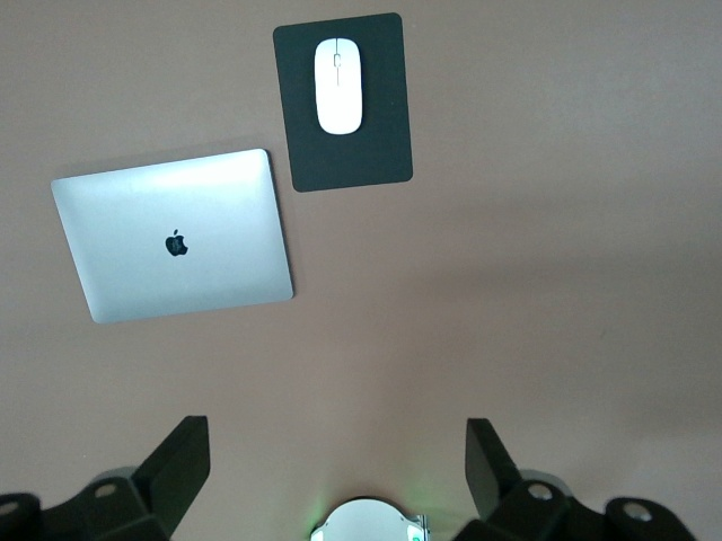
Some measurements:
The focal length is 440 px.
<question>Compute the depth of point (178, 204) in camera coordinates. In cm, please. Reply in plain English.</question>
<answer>The camera is separated from point (178, 204) by 59.8 cm.</answer>
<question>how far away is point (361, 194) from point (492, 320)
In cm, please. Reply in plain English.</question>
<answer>The 3D distance between point (492, 320) and point (361, 194) comes to 26.6 cm.</answer>
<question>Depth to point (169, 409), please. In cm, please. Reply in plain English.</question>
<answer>The distance from the camera to point (169, 409) is 68.7 cm.</answer>
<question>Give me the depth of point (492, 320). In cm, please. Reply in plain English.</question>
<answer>The image puts point (492, 320) at a depth of 64.5 cm.</answer>
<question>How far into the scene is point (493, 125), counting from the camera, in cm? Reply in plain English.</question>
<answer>Point (493, 125) lies at roughly 57.7 cm from the camera.</answer>
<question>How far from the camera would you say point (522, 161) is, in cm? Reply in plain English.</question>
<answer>Point (522, 161) has a depth from the camera of 58.8 cm.</answer>
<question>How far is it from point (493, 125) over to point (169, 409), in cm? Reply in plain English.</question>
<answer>The estimated distance from point (169, 409) to point (493, 125) is 64.0 cm.</answer>
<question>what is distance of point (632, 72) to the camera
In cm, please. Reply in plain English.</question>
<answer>Measured from the camera, point (632, 72) is 55.9 cm away.</answer>
